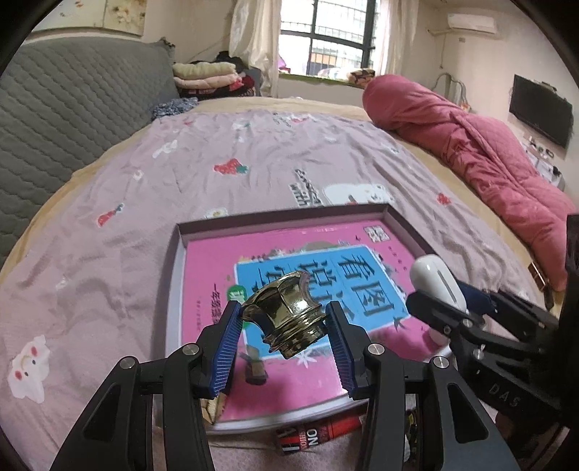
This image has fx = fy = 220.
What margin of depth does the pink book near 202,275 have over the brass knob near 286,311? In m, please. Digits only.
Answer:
0.130
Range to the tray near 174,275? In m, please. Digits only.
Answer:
0.215
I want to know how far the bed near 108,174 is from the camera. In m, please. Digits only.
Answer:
0.391
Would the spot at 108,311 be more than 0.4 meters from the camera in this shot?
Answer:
no
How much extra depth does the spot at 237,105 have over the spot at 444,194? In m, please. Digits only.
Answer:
0.646
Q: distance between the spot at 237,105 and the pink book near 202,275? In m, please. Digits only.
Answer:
1.243
